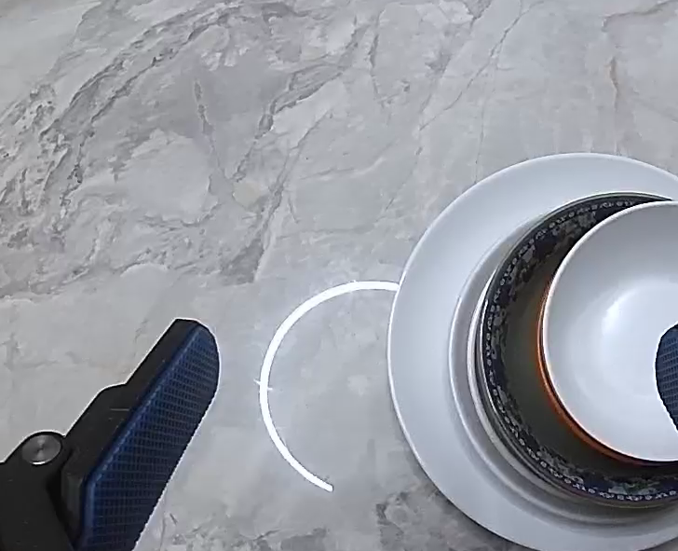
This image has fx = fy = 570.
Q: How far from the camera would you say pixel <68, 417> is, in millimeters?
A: It's roughly 323 millimeters from the lens.
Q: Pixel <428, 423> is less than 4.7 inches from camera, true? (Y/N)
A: N
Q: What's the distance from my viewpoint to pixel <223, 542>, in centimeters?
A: About 28.9 centimeters.
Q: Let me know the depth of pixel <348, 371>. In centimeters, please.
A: Maybe 31.3 centimeters.
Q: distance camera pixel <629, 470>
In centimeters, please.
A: It's roughly 21.6 centimeters from the lens.
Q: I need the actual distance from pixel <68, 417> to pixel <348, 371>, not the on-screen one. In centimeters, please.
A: My estimate is 17.7 centimeters.
